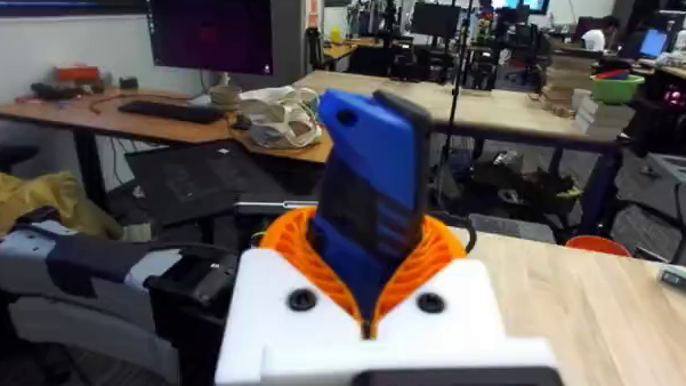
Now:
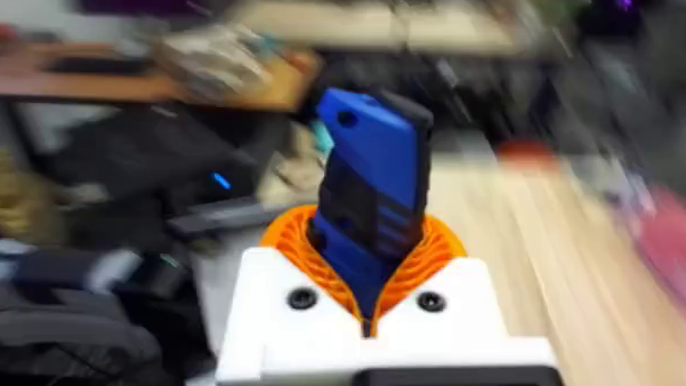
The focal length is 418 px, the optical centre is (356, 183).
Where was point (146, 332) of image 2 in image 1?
[169, 345]
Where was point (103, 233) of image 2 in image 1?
hidden
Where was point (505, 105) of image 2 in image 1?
[560, 196]
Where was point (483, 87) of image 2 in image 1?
[537, 175]
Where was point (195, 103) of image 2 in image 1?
[253, 151]
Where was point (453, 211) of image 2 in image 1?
[514, 281]
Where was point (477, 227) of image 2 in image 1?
[542, 302]
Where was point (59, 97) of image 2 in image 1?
[131, 133]
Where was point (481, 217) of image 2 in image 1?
[545, 291]
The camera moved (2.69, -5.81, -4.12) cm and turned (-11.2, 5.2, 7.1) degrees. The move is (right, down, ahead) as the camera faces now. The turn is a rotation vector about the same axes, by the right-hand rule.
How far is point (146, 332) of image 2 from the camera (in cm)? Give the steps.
Same point in image 1: (169, 345)
Lens distortion: small
With the camera's turn undone = (169, 345) rotated by (11.2, -5.2, -7.1) degrees = (151, 285)
Disparity in y = 285 - 332 = -47 px
Pixels from centre = 285 - 183 = 102 px
Depth = (focal length · move down - pixels from centre · move ahead) / disparity = (418 · (-5.81) - 102 · (-4.12)) / (-47) = (-2428.58 - (-420.24)) / (-47) = -2008.34 / (-47) = 42.7 cm
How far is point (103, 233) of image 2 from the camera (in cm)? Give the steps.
Same point in image 1: hidden, so can't triangulate
Depth ≈ 182.8 cm
